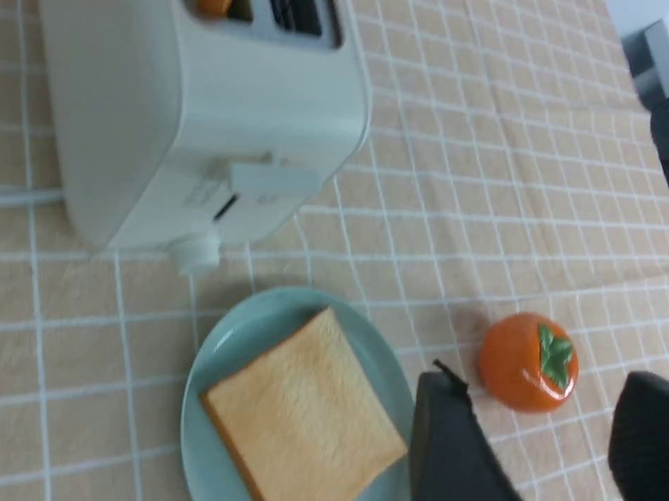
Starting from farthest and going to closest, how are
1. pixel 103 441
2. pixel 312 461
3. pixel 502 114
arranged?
pixel 502 114 > pixel 312 461 > pixel 103 441

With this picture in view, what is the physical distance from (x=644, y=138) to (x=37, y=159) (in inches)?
31.12

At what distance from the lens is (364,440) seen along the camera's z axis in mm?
439

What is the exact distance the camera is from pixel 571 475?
58.0 cm

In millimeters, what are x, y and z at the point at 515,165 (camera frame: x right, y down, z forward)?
(193, -91, 689)

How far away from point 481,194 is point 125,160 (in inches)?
16.55

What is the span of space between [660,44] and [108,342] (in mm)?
1088

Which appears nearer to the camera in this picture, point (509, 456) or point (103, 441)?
point (103, 441)

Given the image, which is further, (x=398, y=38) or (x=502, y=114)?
(x=502, y=114)

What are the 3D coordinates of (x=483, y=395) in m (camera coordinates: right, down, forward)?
(0.128, 0.125, 0.548)

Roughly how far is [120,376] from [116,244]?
0.084 metres

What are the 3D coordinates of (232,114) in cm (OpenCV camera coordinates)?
(-4.6, -6.1, 28.0)

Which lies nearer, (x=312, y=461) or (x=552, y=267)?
(x=312, y=461)

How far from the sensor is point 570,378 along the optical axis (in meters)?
0.534

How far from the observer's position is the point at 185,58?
268 millimetres

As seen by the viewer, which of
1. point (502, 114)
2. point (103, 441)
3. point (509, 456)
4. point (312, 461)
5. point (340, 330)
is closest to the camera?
point (103, 441)

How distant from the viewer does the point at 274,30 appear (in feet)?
1.013

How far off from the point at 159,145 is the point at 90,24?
0.314ft

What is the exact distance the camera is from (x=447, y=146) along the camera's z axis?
0.633m

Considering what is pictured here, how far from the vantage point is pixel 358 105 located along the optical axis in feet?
1.070

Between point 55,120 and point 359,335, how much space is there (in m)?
0.258

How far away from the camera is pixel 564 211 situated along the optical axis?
0.717 metres

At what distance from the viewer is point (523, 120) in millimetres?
727
